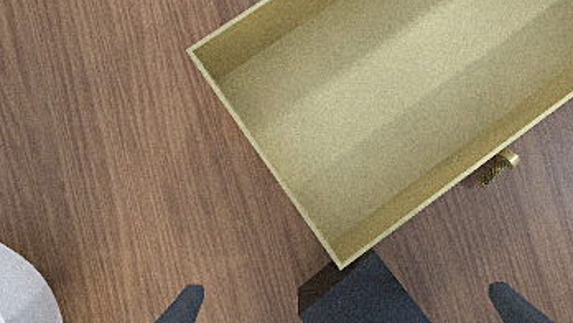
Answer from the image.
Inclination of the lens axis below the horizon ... 87 deg
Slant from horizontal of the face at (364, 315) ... 0 deg
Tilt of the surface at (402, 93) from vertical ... 90 deg
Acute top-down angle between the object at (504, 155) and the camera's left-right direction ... 42 deg
